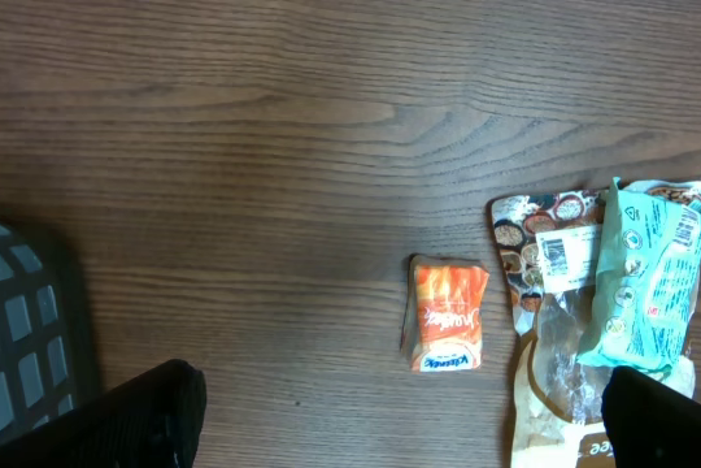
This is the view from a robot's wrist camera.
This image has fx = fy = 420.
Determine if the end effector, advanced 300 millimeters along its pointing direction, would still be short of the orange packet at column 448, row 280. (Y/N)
N.
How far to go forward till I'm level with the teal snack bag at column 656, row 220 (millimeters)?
170 millimeters.
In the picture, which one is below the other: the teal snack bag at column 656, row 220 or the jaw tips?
The jaw tips.
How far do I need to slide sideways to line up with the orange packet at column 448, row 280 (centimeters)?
3.2 centimeters right.
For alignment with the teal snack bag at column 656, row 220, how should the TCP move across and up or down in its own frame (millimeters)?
161 millimeters right, then 35 millimeters down.
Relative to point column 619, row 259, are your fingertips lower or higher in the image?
Lower.
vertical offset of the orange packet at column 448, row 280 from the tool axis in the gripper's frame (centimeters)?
7.5 centimeters down.
